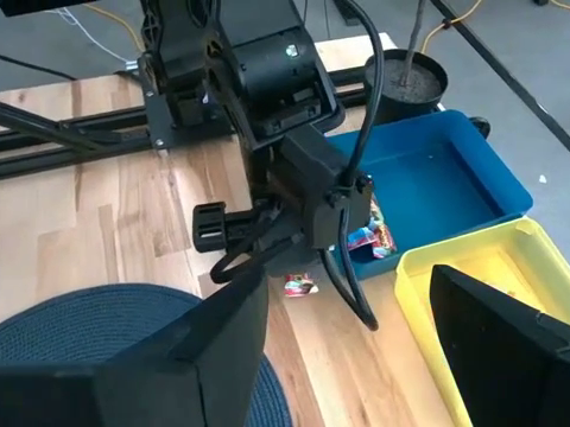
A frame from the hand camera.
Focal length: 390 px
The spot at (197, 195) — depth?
53.7 cm
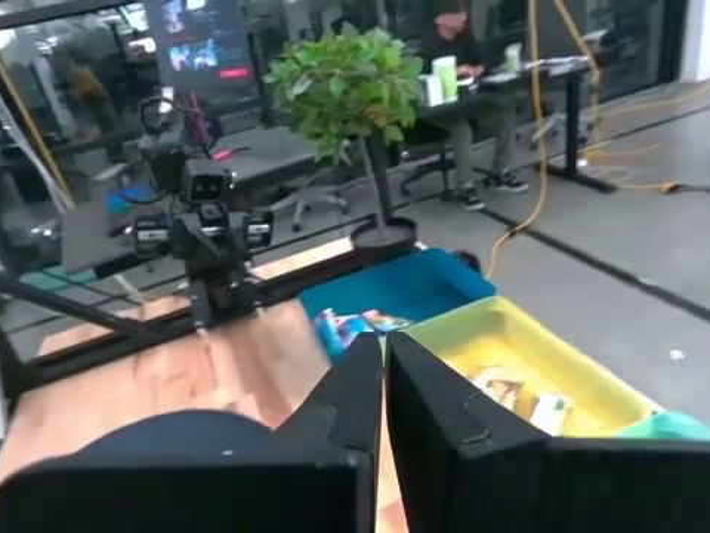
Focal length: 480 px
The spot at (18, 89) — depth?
318.5 cm
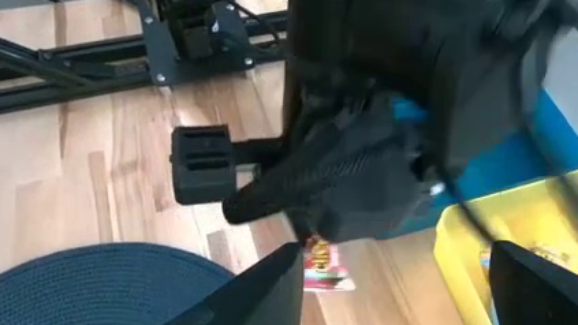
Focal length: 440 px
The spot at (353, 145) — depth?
20.6 cm
